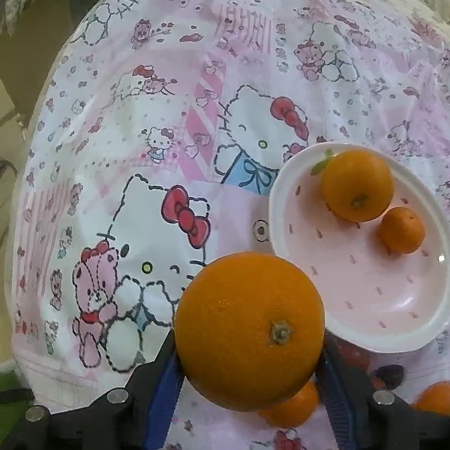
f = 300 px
To reach the pink plate seen at (385, 302), which is stationary, would the big orange seen at (249, 322) move closer to the camera or farther from the camera? -> Farther
Which direction, right or left, would a robot push the pink plate seen at (385, 302) to get it to the big orange seen at (249, 322)? -> Left
Is the big orange seen at (249, 322) narrow enough to fit in the gripper, which opens to 2 centimetres? -> No
